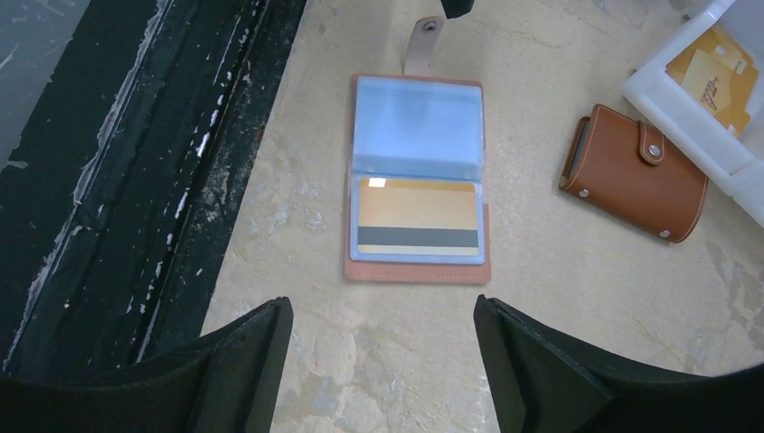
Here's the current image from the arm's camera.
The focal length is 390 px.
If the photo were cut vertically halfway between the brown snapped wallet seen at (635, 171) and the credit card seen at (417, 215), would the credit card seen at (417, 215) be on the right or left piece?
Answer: left
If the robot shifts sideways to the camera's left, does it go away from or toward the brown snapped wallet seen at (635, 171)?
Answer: away from
